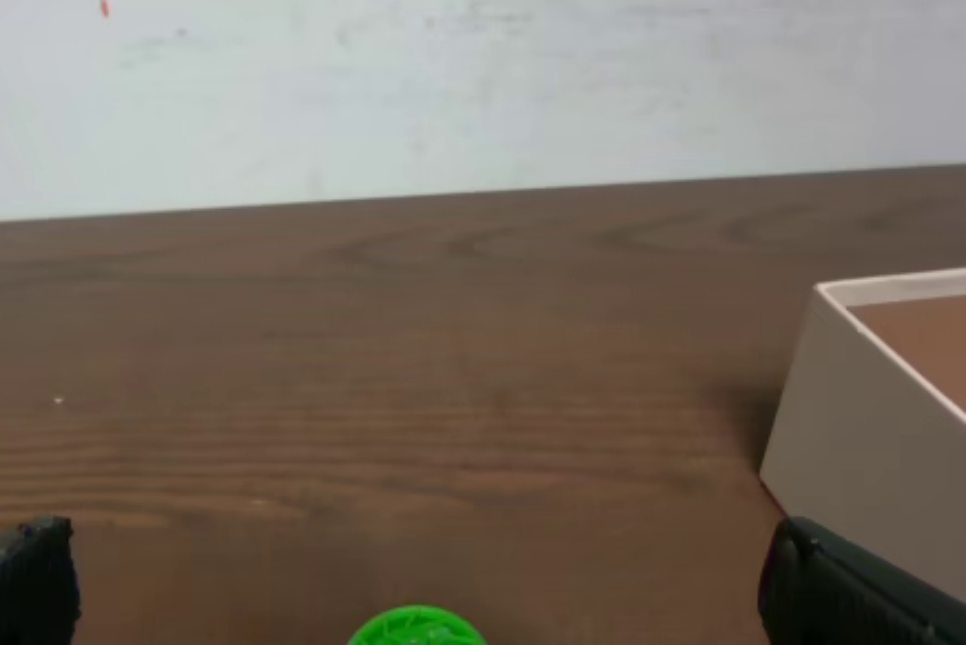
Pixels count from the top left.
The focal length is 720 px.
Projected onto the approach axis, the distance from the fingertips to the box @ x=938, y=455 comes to 4.1 in.
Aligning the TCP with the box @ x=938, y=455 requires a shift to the right.
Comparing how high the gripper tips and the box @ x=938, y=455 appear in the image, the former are lower.
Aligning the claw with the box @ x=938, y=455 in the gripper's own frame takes 6.3 in right and 2.5 in down.
